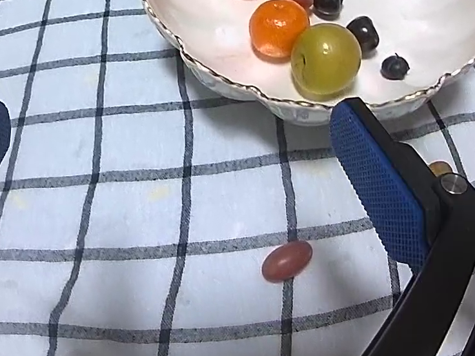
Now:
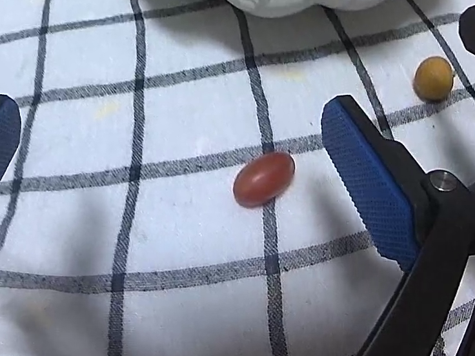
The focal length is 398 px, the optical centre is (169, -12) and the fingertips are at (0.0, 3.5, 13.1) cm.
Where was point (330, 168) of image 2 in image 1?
[342, 250]
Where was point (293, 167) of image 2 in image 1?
[311, 253]
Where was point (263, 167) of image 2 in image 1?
[287, 253]
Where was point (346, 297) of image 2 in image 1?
[341, 354]
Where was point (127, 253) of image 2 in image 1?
[173, 313]
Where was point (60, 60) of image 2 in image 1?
[115, 142]
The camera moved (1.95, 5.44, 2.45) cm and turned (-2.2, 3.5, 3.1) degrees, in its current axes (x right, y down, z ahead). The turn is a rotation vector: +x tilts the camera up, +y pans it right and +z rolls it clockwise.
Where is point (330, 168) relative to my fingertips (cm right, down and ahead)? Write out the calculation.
In image 1: (342, 250)
Lens distortion: too large to triangulate
Estimated depth ~ 15.9 cm
Right of the camera ~ 7.4 cm
Down from the camera ~ 8.3 cm
Offset = (right, down, depth) - fingertips = (7.4, 8.3, 15.9) - (0.0, 3.5, 13.1) = (7.4, 4.8, 2.8) cm
Between the fingers? no
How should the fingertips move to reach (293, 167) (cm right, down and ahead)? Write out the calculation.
In image 1: (311, 253)
Lens distortion: too large to triangulate
Estimated depth ~ 15.6 cm
Right of the camera ~ 5.4 cm
Down from the camera ~ 7.8 cm
Offset = (right, down, depth) - fingertips = (5.4, 7.8, 15.6) - (0.0, 3.5, 13.1) = (5.4, 4.3, 2.5) cm
Between the fingers? no
